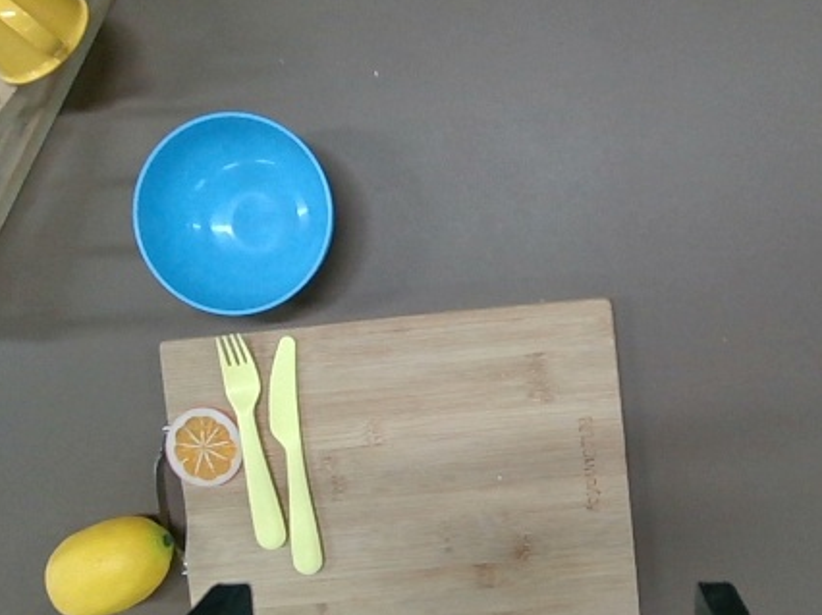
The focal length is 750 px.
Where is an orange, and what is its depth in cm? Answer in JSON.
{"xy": [201, 438], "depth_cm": 53.8}
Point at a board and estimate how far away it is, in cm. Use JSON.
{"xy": [464, 432], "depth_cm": 53.7}
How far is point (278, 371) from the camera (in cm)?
53.6
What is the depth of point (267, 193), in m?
0.533
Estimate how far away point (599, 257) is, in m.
0.545
